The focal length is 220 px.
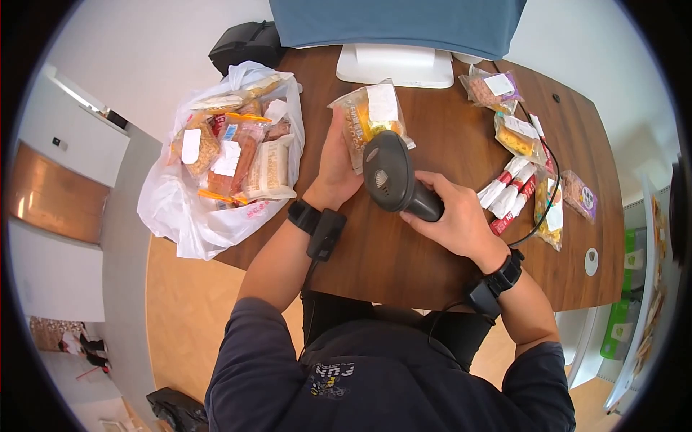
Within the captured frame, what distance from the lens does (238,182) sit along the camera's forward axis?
12.83 inches

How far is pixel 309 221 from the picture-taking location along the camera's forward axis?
0.997ft

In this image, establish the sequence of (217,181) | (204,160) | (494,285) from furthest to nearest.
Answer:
(217,181) > (204,160) > (494,285)

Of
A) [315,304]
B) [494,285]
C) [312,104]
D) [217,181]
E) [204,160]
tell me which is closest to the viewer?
[494,285]

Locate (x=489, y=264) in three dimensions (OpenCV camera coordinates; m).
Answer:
(0.183, 0.067, 0.242)

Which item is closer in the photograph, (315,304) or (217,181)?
(217,181)

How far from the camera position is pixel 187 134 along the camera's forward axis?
0.282 m

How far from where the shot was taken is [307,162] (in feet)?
1.280

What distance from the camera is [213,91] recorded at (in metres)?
0.401

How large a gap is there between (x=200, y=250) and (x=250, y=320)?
0.147m

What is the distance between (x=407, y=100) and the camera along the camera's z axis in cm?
38.8

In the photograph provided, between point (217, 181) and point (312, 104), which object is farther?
point (312, 104)

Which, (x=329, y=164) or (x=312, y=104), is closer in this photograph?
(x=329, y=164)

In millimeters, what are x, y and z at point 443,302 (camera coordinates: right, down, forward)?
(147, 138, 302)

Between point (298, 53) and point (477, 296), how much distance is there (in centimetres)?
64.7

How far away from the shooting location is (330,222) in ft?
0.925

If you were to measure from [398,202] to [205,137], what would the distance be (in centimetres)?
31.6

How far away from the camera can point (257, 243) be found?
14.59 inches

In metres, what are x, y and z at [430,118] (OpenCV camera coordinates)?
(0.154, -0.179, 0.369)

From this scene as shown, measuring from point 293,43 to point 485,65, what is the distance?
44.0cm

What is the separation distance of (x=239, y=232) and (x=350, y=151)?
223 millimetres

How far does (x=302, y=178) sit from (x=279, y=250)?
14.7 cm

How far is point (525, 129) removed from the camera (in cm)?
28.5
